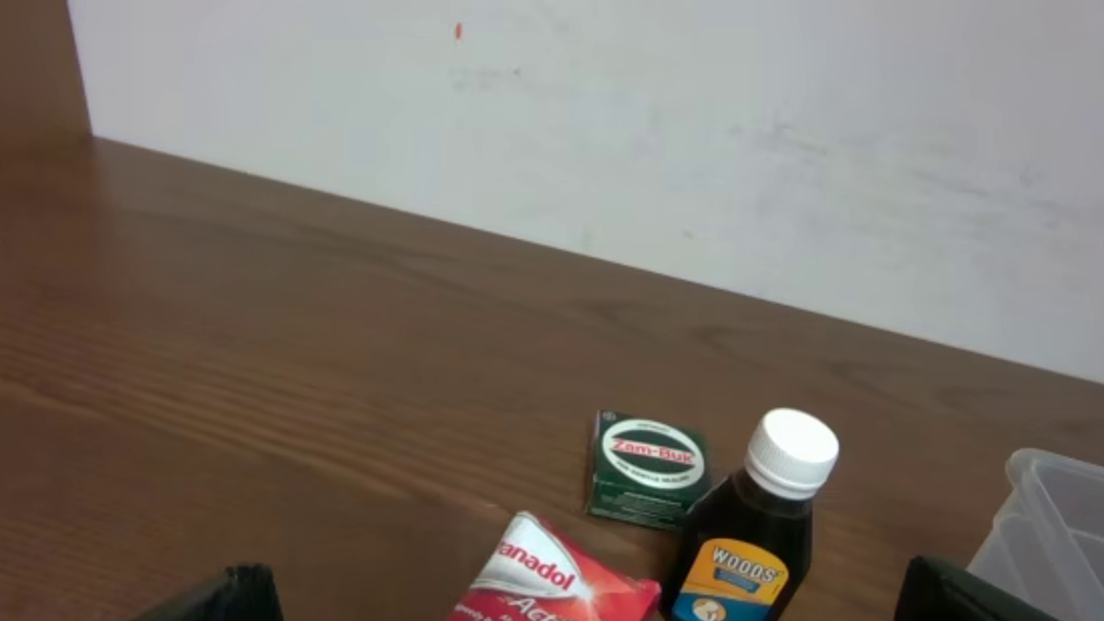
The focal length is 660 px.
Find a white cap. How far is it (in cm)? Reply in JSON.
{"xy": [791, 461], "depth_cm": 23.0}
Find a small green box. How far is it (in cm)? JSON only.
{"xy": [646, 469], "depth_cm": 33.7}
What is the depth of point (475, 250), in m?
0.58
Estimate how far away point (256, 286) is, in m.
0.47
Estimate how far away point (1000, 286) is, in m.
0.57
